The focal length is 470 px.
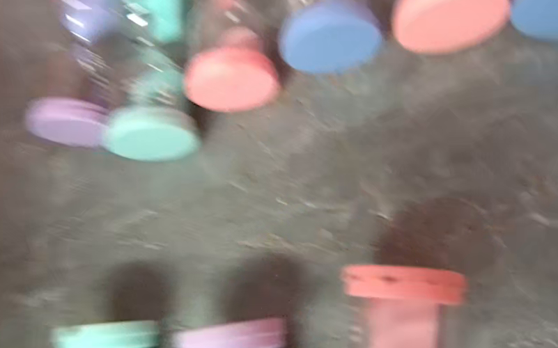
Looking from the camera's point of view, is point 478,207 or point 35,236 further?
point 35,236

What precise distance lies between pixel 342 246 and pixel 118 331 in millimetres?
101

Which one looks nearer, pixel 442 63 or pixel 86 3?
pixel 442 63

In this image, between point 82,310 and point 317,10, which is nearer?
point 317,10

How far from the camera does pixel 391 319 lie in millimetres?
166

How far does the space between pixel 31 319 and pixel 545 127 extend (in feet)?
0.880

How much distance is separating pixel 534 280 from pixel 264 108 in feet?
0.448

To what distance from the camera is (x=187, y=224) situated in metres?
0.237

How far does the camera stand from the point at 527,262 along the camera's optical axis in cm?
18.5

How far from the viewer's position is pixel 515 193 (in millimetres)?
191

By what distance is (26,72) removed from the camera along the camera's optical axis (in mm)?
303

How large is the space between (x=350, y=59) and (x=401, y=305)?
10.6 centimetres

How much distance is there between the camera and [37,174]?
0.915ft

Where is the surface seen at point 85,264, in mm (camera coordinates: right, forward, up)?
(-105, 252, -46)

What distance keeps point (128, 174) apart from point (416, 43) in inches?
6.33

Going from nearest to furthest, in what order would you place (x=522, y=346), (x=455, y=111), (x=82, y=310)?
(x=522, y=346)
(x=455, y=111)
(x=82, y=310)

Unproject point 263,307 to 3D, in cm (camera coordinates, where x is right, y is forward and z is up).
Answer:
(-0.7, 21.5, -5.6)

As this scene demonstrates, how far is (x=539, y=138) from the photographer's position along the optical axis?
0.632ft

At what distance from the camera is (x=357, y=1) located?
19.4 centimetres

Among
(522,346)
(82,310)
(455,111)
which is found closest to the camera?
(522,346)

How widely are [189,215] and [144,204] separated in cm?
2.8

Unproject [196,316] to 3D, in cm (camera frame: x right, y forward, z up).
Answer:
(-4.0, 22.4, -6.3)

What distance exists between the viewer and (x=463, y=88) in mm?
207
